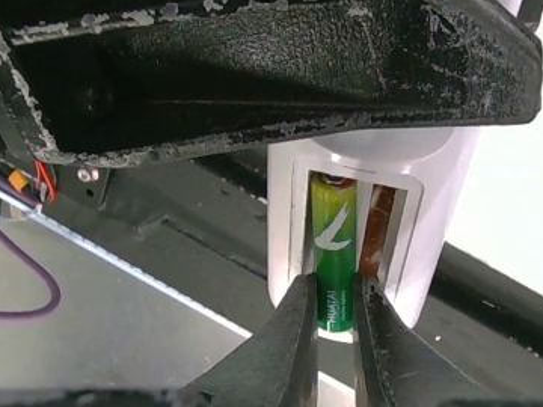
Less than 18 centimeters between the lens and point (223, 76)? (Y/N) Y
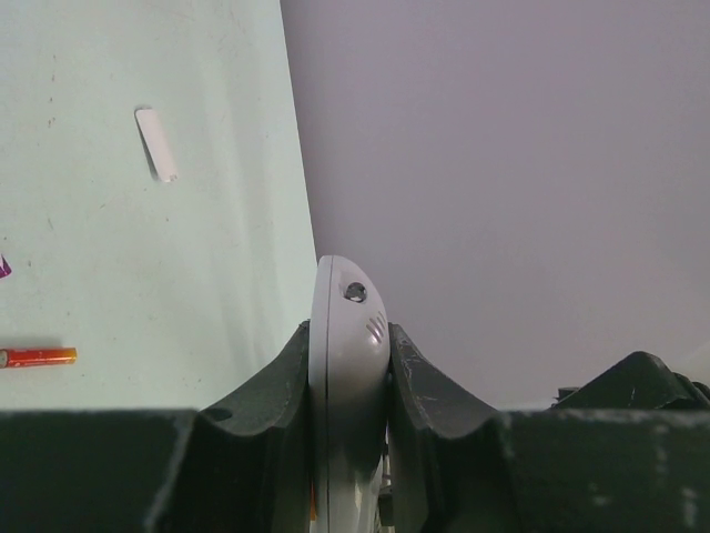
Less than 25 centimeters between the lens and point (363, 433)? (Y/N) Y
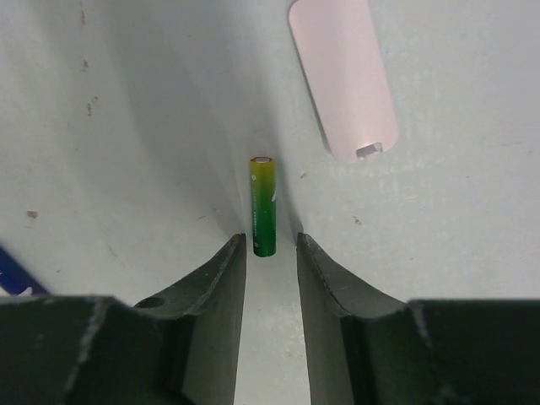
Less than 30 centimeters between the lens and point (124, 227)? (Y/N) Y
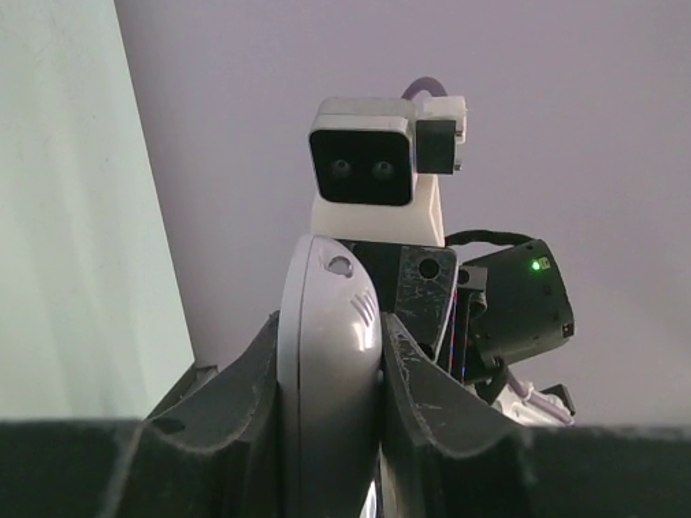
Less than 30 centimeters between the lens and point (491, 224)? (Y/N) N
